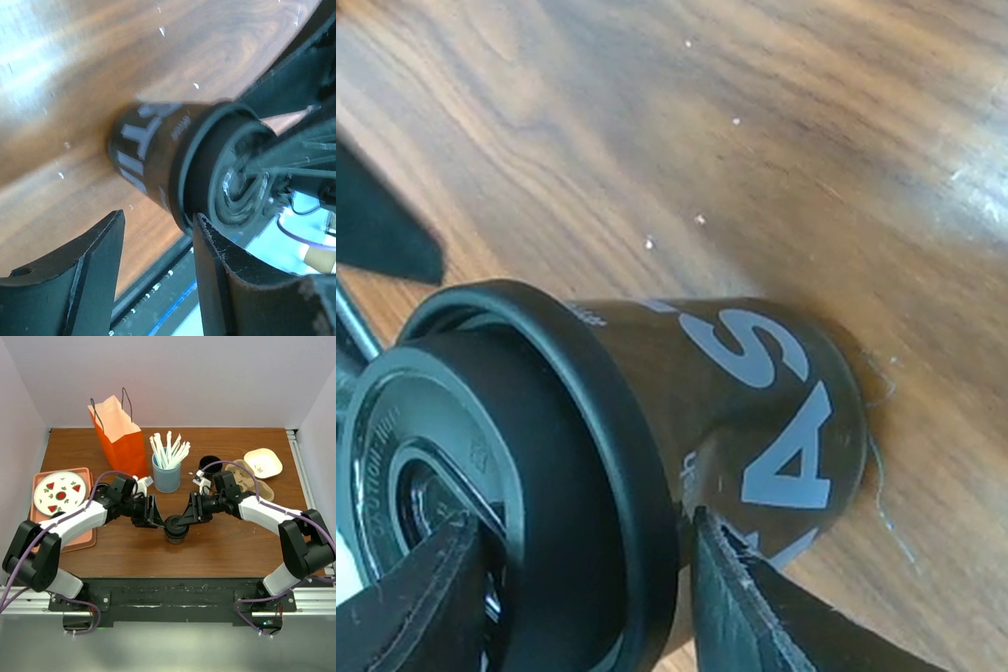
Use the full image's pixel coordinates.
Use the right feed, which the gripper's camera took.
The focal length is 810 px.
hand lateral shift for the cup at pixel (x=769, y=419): right: 3.5 centimeters
